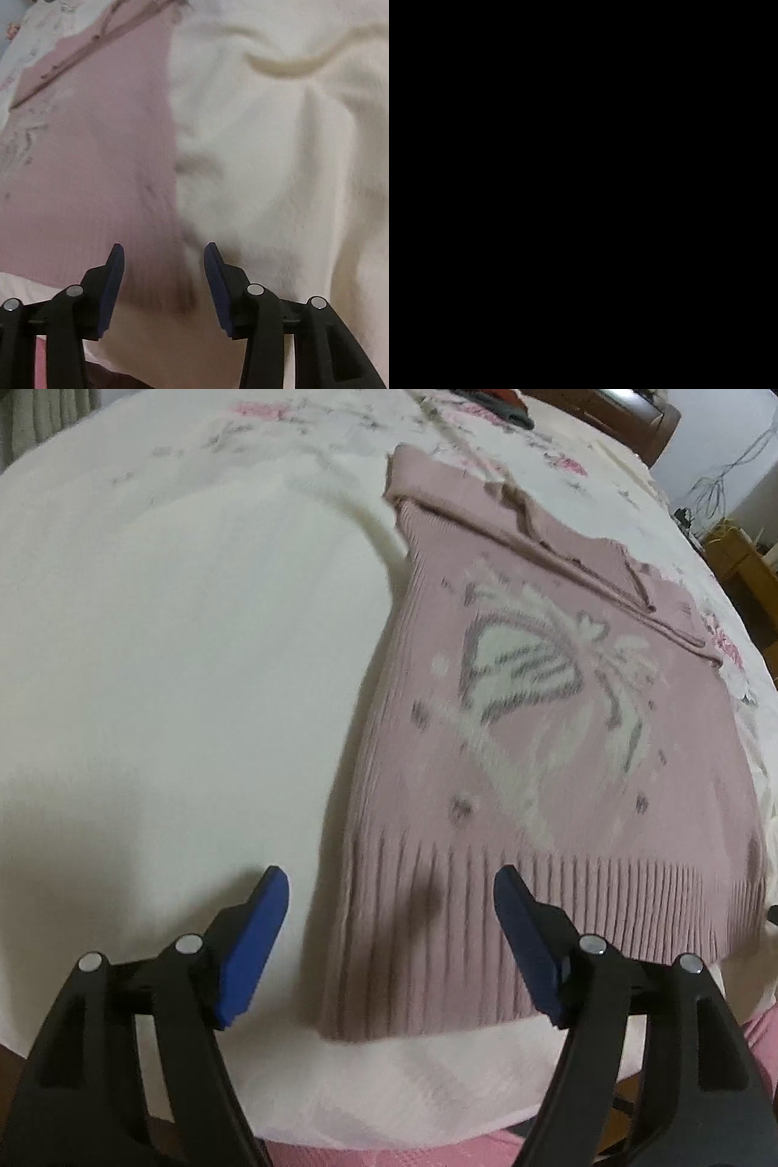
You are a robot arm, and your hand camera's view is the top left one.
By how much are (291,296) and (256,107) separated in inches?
4.54

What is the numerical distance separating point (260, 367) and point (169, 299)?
0.276ft

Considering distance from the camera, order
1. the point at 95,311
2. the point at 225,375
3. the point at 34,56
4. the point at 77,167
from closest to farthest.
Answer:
the point at 95,311
the point at 225,375
the point at 77,167
the point at 34,56

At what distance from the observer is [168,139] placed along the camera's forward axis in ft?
0.51

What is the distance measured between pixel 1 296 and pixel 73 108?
0.27 m

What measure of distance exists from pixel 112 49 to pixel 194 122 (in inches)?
7.95

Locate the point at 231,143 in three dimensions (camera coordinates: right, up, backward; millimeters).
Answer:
(23, 31, -133)

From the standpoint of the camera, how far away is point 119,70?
20.7cm

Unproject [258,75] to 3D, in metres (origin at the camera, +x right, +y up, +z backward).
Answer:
(0.049, 0.085, -0.139)

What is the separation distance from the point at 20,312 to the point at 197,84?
0.575 ft

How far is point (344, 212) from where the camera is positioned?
0.341 ft

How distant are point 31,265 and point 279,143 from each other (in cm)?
24.1

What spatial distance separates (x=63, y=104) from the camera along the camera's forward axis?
0.24 metres

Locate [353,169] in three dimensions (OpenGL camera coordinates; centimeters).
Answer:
(9.7, 1.4, -10.7)

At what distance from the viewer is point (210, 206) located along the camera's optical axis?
12.9cm

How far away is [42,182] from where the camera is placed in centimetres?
20.4

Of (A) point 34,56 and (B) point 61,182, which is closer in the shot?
(B) point 61,182

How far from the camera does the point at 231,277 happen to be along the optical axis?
0.294 ft

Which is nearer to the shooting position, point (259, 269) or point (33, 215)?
point (259, 269)

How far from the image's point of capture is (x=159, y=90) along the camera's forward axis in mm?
172

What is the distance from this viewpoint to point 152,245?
0.14 m

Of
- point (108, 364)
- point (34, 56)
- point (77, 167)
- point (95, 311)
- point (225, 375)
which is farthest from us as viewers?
point (34, 56)
